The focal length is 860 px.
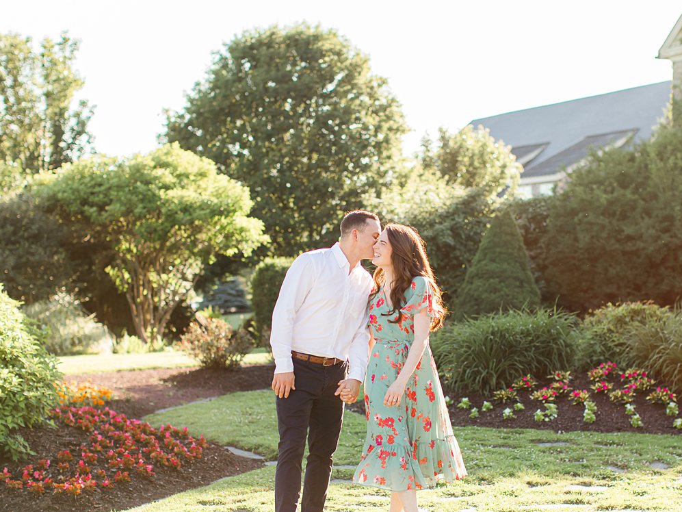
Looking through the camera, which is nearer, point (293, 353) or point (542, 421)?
point (293, 353)

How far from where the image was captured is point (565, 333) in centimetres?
991

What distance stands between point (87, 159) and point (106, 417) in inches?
586

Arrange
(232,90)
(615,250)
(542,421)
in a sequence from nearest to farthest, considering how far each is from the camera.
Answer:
1. (542,421)
2. (615,250)
3. (232,90)

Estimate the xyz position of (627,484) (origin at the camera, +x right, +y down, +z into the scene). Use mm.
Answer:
(2008, 1599, 5904)

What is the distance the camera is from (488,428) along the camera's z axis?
841 cm

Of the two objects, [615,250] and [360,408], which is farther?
[615,250]

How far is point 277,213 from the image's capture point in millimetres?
26587

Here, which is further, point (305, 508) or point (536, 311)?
point (536, 311)

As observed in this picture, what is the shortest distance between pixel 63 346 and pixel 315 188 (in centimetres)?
1109

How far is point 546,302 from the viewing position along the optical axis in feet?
56.6

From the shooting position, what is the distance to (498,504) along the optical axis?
534 cm

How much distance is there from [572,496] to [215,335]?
8245mm

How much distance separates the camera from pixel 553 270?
56.1 feet

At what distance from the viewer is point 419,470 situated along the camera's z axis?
436cm

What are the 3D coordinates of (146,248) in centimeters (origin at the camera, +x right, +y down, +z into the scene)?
(-470, -17, 2116)

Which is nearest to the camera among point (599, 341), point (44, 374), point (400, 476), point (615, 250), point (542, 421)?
point (400, 476)

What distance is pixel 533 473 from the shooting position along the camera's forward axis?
20.7ft

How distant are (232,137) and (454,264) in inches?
499

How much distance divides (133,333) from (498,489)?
1836 centimetres

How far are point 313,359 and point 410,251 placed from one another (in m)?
0.76

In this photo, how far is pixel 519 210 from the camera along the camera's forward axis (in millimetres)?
18024

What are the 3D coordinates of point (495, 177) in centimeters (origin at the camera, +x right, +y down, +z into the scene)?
(623, -315, 3443)
